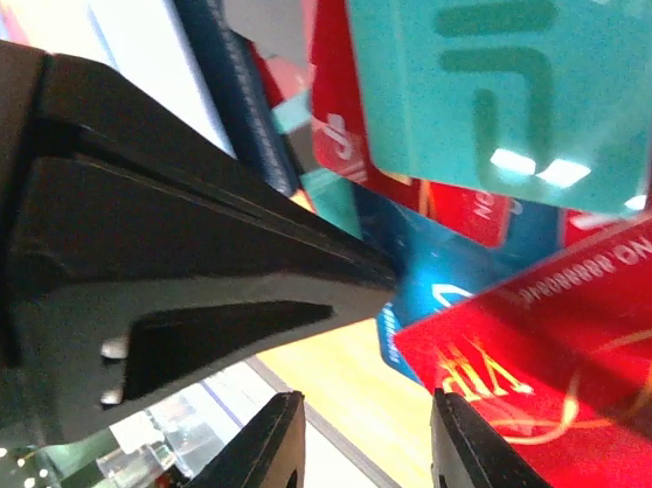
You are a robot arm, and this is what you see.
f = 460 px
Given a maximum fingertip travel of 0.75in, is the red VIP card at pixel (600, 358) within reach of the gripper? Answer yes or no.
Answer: no
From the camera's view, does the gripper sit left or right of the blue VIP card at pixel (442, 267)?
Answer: left
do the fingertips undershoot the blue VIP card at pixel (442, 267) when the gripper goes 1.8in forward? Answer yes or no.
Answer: no
